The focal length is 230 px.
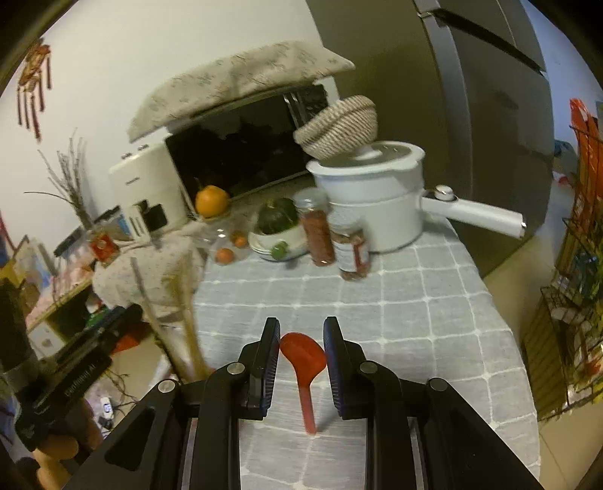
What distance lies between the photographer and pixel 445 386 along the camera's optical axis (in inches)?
2.49

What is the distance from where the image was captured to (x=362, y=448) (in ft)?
0.624

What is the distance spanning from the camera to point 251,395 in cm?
6.7

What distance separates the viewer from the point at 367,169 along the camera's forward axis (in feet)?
1.095

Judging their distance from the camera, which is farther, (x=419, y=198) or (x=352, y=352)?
(x=419, y=198)

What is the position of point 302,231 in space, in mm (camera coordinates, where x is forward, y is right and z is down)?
(470, -1, -69)

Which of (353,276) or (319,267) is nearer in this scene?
(353,276)

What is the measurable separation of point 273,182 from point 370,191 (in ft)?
1.076

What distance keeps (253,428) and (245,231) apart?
1.488ft

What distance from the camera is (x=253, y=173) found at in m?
0.571

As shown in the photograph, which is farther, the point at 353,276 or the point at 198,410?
the point at 353,276

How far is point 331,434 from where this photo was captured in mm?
214

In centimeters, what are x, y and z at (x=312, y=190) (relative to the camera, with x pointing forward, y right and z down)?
(40.7, 1.7, -13.7)

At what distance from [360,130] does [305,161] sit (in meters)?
0.258

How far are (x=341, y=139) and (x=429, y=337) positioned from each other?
0.347 m

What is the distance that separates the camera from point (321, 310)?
377mm

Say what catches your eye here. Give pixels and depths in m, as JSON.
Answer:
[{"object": "red spoon", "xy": [303, 362], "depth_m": 0.127}]

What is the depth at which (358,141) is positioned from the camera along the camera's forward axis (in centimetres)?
36.5
